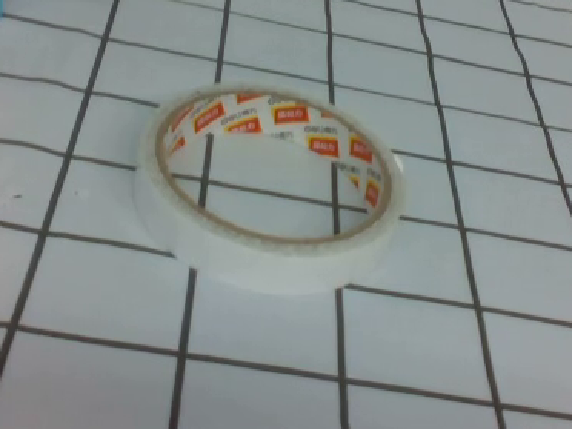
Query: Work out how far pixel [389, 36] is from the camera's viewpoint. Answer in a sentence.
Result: Its depth is about 0.401m.
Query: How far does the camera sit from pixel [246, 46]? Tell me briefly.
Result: 0.368m, roughly.
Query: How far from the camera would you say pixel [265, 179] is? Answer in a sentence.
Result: It's 0.309m away.
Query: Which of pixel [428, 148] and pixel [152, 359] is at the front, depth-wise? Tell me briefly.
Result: pixel [152, 359]
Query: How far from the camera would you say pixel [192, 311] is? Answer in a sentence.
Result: The depth is 0.263m.
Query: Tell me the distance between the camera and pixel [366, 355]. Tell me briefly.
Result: 0.267m or so.
